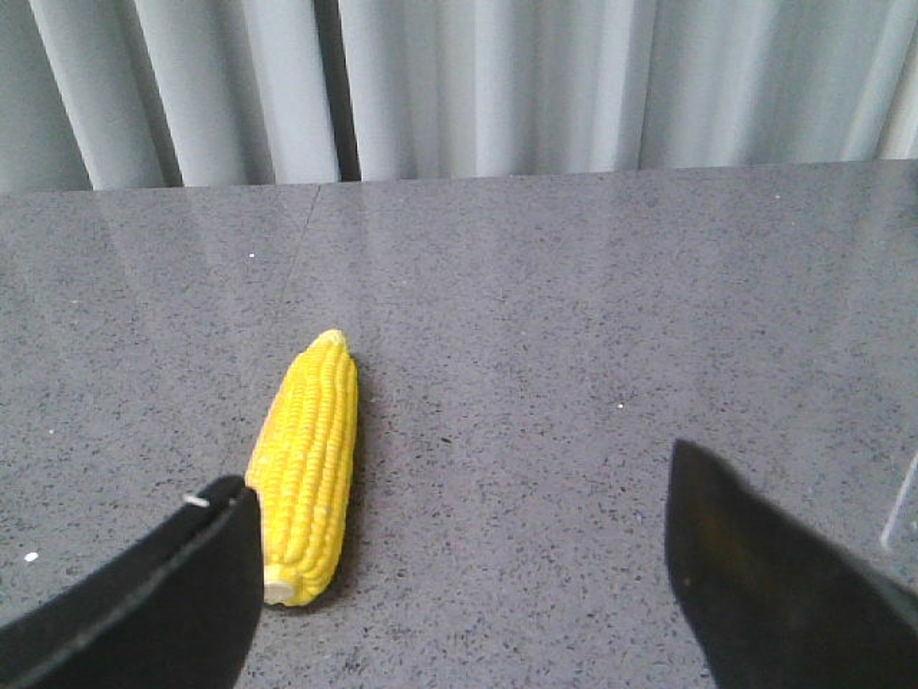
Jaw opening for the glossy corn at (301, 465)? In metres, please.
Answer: Best guess: 0.047 metres.
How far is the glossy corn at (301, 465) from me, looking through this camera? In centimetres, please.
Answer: It's roughly 32.8 centimetres from the lens.
